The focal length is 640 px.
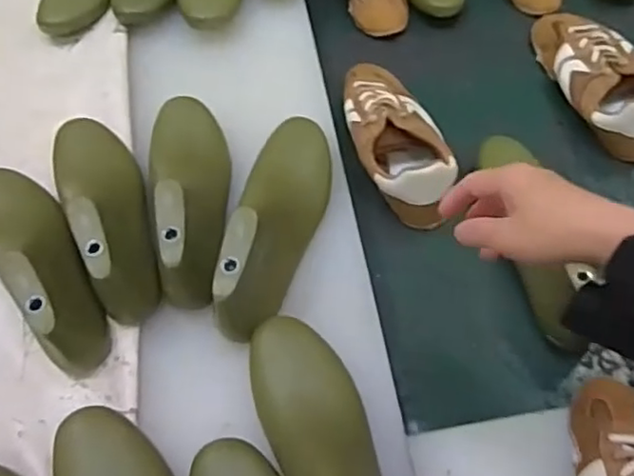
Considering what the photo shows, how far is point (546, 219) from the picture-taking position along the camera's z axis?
370 mm

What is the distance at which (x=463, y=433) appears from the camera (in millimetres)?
530

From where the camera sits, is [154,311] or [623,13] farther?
[623,13]

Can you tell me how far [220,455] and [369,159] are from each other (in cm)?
34.4

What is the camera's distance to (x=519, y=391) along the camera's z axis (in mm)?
599

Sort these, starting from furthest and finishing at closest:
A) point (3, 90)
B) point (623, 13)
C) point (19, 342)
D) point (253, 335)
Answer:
point (623, 13)
point (3, 90)
point (19, 342)
point (253, 335)

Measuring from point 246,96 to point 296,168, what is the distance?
0.14 metres

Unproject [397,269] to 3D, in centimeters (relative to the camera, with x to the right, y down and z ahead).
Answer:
(8.6, 3.4, 67.5)

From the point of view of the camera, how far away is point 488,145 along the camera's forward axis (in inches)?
27.36

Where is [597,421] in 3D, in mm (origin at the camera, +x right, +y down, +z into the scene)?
(218, 142, 486)

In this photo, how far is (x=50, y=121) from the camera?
743 millimetres

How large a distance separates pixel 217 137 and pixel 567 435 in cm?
45.2

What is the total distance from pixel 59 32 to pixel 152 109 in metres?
0.20

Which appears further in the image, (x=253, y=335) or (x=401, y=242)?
(x=401, y=242)

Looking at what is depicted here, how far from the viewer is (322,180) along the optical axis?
25.65 inches

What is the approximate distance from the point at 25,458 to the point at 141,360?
119 millimetres

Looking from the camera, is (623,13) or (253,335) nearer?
(253,335)

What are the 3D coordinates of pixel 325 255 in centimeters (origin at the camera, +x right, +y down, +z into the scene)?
(0.8, 1.7, 61.9)

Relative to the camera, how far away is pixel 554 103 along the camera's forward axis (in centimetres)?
76.9

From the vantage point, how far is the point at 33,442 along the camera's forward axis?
535mm

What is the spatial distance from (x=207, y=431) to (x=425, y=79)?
1.669 feet

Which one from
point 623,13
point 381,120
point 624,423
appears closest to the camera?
point 624,423

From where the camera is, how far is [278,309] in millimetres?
581
